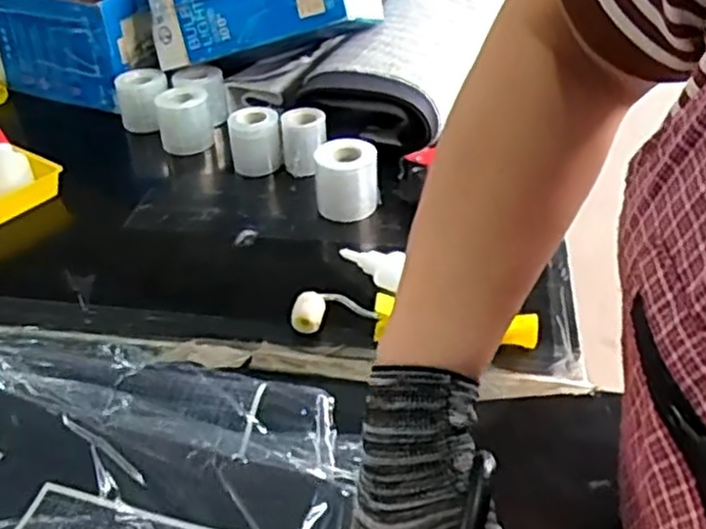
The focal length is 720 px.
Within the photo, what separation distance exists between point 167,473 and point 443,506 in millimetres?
209

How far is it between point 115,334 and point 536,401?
1.141 ft

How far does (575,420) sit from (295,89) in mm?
524

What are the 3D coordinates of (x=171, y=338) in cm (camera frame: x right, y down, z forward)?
(-15.4, 6.2, 61.7)

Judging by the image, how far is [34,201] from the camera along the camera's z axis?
2.489 ft

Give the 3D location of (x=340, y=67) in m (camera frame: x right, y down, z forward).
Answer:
(-0.015, -0.237, 0.855)

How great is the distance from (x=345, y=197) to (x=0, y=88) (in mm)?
552

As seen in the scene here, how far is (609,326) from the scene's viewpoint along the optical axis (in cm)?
165.7

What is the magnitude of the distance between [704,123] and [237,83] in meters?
0.752

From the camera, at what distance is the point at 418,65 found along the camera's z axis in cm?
86.1

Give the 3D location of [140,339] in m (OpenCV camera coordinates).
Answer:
(-0.179, 0.062, 0.615)

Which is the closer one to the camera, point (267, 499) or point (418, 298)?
point (418, 298)

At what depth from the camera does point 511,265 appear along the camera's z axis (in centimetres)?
36.4

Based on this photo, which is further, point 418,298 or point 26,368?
point 26,368

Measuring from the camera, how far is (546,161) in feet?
1.188

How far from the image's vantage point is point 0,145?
0.790 m

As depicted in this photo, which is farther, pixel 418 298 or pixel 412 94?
pixel 412 94

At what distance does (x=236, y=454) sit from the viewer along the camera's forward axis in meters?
0.480

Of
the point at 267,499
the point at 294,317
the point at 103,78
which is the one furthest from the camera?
the point at 103,78

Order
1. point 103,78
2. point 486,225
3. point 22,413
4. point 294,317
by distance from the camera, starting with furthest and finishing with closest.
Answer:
point 103,78 → point 294,317 → point 22,413 → point 486,225

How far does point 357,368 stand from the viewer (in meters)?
0.580

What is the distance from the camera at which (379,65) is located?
0.858 meters

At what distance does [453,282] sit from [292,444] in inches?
7.78
